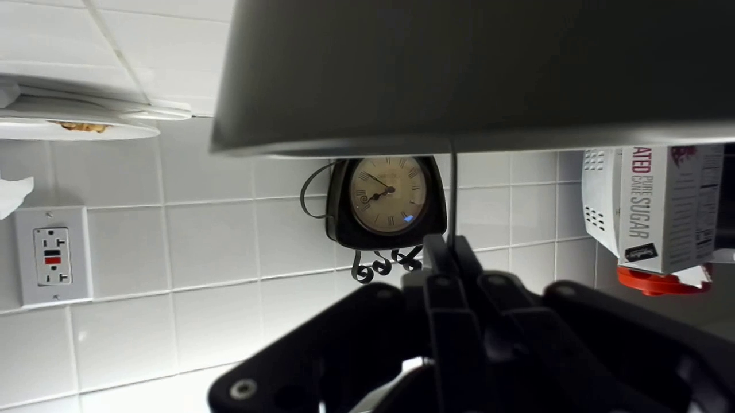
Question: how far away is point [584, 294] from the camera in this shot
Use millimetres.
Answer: About 118mm

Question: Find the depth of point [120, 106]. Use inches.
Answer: About 16.2in

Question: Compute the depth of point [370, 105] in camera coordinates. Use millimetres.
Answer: About 56mm

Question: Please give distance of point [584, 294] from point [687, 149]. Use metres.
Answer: About 0.302m

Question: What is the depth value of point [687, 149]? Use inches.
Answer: About 13.3in

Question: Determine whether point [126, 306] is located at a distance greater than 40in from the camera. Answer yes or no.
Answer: No

